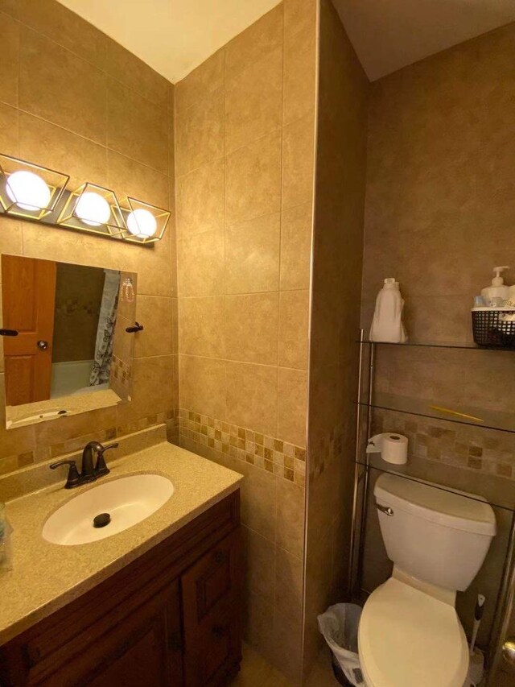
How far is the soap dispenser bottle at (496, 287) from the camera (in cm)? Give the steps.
Opposite edges: (495, 266), (495, 306)
Actual size: about 14.0 cm
Size in pixels = 306 - 266 = 40 px
Focal length: about 290 px
Depth = focal length * actual size / size in pixels = 290 * 14.0 / 40 = 101.5 cm
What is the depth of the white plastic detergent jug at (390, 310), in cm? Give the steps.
Opposite edges: (388, 277), (388, 343)
Actual size: about 27.3 cm
Size in pixels = 343 - 277 = 66 px
Depth = focal length * actual size / size in pixels = 290 * 27.3 / 66 = 120.0 cm
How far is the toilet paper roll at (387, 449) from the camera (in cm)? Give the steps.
Opposite edges: (366, 449), (408, 449)
Actual size: about 18.6 cm
Size in pixels = 408 - 366 = 42 px
Depth = focal length * actual size / size in pixels = 290 * 18.6 / 42 = 128.4 cm
